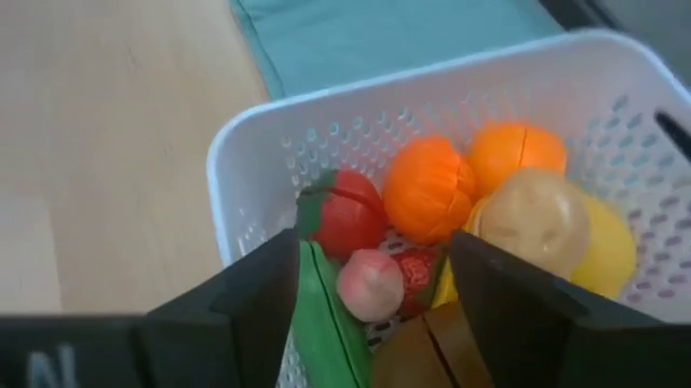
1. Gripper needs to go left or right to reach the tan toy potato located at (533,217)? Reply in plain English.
To center on the tan toy potato located at (533,217), the arm must translate right.
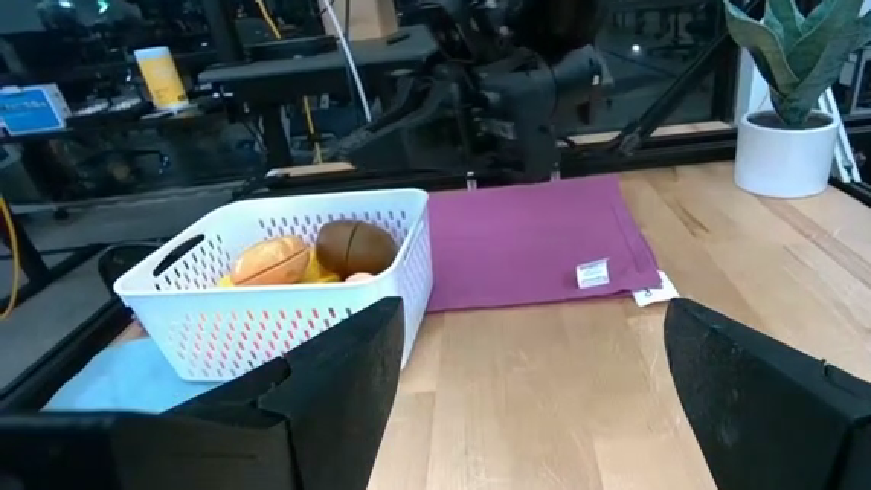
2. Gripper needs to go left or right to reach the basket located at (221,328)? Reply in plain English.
To center on the basket located at (221,328), the arm must translate left.
